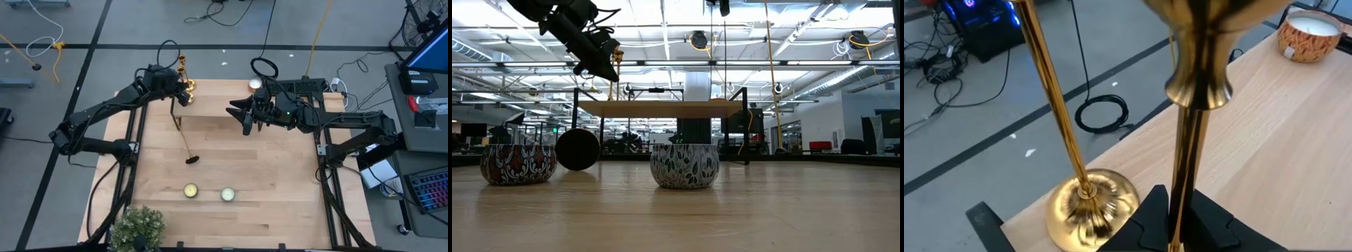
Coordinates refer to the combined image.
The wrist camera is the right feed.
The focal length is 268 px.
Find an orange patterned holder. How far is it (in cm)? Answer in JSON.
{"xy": [1310, 36], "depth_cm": 27.9}
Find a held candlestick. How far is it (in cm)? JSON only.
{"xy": [1196, 70], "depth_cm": 4.9}
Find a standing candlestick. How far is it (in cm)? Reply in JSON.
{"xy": [1084, 206], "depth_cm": 17.6}
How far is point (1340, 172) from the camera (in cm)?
21.2
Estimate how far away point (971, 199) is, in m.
1.29
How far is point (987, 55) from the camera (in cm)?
198.6
